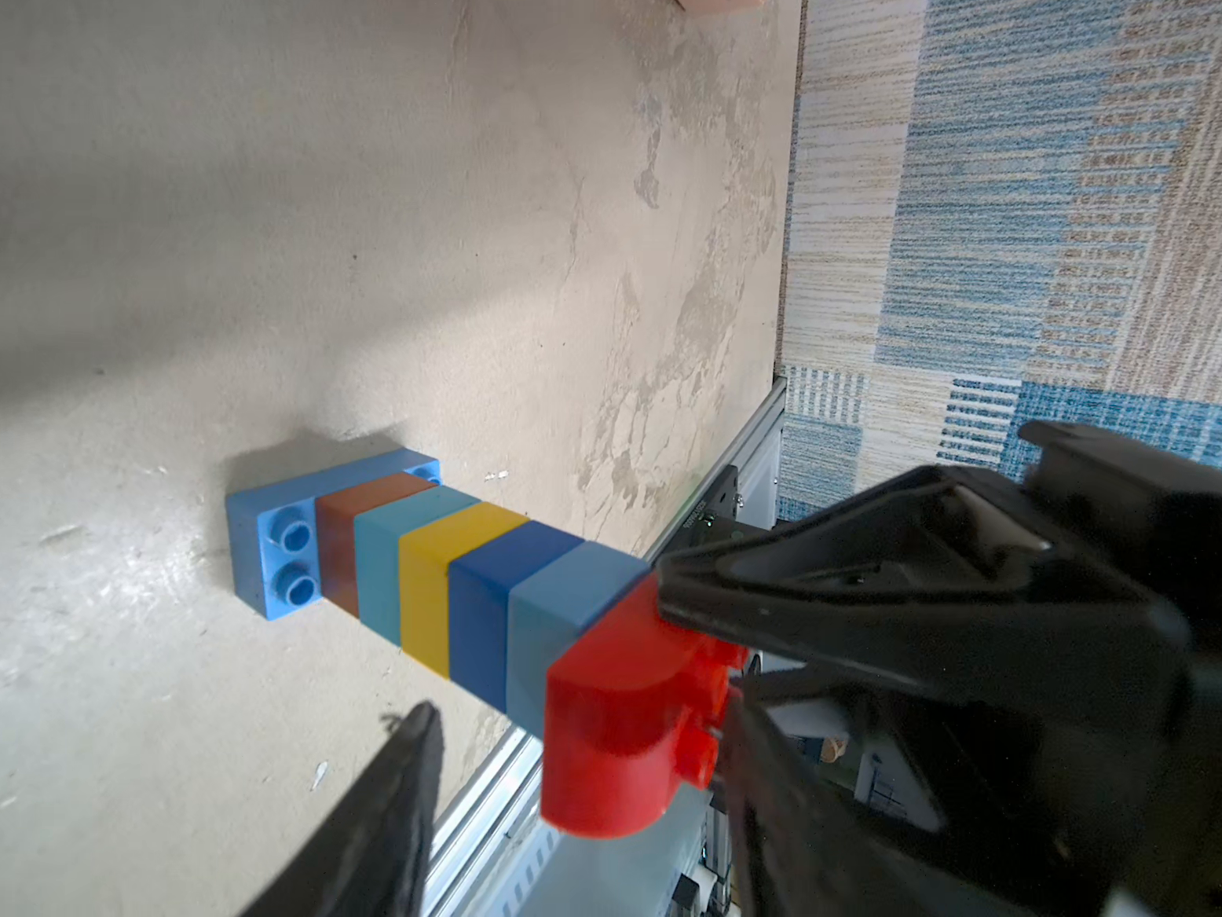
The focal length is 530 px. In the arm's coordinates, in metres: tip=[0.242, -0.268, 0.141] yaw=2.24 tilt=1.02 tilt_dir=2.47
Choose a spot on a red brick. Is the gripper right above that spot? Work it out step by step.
Red brick: at (616, 732)
Spot straight below the gripper: (591, 728)
Offset right in the picture ~ 0.001 m
Offset up in the picture ~ 0.000 m
Picture right, in the arm's axes = (cos(yaw), sin(yaw)) = (cos(2.24), sin(2.24)) = (-0.620, 0.784)
Picture up, in the arm's axes = (-sin(yaw), cos(yaw)) = (-0.784, -0.620)
Move = offset right * picture right + offset up * picture up = 0.001 * (-0.620, 0.784) + 0.000 * (-0.784, -0.620) = (-0.001, 0.001) m
Goal = tip + move = (0.242, -0.268) + (-0.001, 0.001) = (0.241, -0.267) m
Length of the move = sqrt((-0.001)**2 + 0.001**2) = 0.001 m
Lined up (within 0.02 m)? 0.001 < 0.02, so yes
